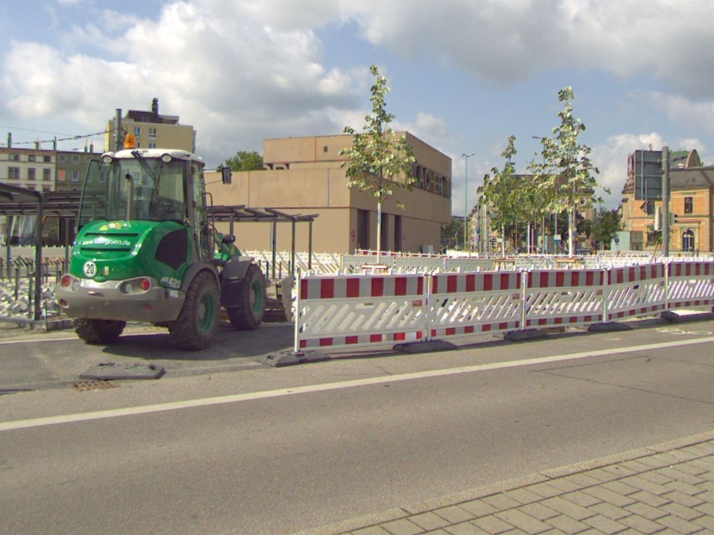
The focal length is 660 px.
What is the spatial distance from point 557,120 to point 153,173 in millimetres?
14563

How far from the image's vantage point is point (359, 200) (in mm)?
30376

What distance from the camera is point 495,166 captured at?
86.4 ft

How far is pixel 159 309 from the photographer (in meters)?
8.20

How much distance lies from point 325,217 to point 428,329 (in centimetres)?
1973

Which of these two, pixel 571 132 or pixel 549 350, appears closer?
pixel 549 350

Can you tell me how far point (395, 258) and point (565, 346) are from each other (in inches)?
660

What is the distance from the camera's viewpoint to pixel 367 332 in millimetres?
9194

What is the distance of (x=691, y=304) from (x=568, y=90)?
7585mm

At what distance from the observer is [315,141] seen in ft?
128

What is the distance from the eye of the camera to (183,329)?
28.5 feet

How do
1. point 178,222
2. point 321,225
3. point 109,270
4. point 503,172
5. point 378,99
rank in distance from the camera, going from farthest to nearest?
point 321,225 > point 503,172 > point 378,99 > point 178,222 > point 109,270

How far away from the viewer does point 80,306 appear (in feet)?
26.8

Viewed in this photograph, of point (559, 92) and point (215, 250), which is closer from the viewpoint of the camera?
point (215, 250)

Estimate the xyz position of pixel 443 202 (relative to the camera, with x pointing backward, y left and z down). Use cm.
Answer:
(-4827, -618, -456)

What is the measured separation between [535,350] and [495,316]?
1.67 metres

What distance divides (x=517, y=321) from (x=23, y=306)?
9.78m

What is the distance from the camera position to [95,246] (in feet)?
26.6

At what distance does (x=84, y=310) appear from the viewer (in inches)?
322

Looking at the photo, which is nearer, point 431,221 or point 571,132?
point 571,132

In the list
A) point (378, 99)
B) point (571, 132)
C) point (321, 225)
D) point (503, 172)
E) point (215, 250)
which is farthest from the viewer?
point (321, 225)

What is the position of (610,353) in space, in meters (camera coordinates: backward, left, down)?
(-9.09, -3.29, 1.06)

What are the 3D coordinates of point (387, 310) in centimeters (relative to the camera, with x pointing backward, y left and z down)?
(-1330, -58, 82)
